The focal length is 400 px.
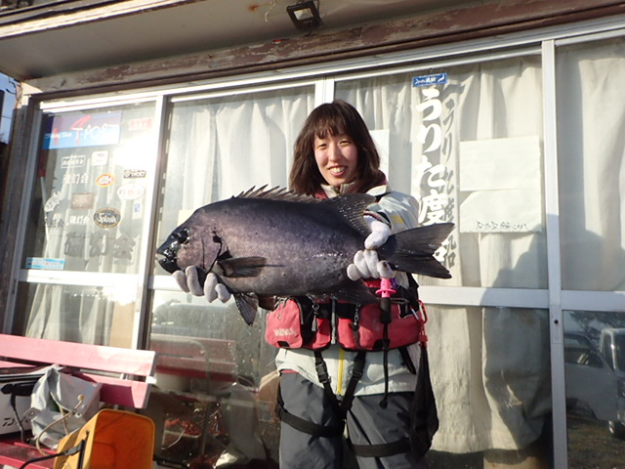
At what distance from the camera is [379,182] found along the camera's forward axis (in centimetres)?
218

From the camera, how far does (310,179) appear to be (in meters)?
2.29

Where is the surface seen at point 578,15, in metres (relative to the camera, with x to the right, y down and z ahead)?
(2.07, -1.70, 3.12)

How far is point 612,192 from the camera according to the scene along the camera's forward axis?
10.2ft

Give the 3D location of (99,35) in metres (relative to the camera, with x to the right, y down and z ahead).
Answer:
(-2.24, -2.09, 4.23)

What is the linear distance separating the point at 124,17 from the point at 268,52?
137 centimetres

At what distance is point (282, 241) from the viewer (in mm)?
1881

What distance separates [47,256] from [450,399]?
4764 mm

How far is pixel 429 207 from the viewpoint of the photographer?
3525 millimetres

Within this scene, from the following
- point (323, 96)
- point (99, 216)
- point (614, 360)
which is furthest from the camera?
point (99, 216)

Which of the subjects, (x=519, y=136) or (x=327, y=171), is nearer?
(x=327, y=171)

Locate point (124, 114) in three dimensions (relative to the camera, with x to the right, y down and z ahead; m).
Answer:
(-2.24, -1.43, 4.80)

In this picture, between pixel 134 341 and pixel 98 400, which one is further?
pixel 134 341

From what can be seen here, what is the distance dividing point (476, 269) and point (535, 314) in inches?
21.6

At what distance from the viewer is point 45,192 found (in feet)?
16.6

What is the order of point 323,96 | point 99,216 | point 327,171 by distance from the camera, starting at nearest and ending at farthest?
1. point 327,171
2. point 323,96
3. point 99,216

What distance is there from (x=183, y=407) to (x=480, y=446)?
2.77 meters

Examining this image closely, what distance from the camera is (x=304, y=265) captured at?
1.83m

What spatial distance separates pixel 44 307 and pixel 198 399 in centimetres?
238

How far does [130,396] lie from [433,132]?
3.48 metres

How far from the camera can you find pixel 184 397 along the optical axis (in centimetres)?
406

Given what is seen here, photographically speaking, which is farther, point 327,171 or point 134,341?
point 134,341

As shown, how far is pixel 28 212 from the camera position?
5043mm
